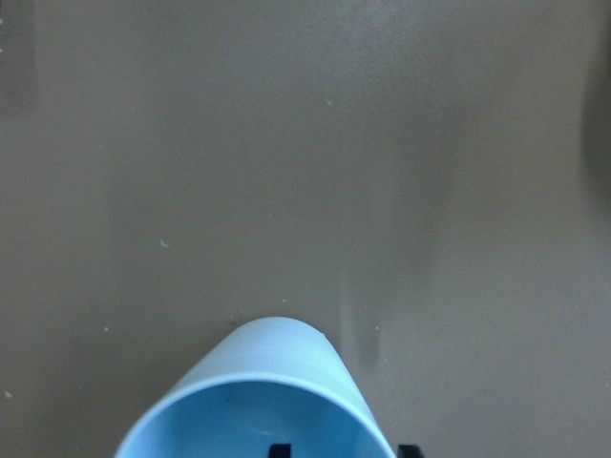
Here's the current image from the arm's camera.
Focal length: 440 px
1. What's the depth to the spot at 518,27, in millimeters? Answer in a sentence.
The spot at 518,27 is at a depth of 181 millimeters.
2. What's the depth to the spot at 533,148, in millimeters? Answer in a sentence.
The spot at 533,148 is at a depth of 186 millimeters.
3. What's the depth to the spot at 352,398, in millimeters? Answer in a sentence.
The spot at 352,398 is at a depth of 141 millimeters.
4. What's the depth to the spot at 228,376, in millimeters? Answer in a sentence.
The spot at 228,376 is at a depth of 130 millimeters.
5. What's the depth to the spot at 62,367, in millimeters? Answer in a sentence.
The spot at 62,367 is at a depth of 195 millimeters.
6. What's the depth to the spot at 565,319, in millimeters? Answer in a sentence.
The spot at 565,319 is at a depth of 193 millimeters.
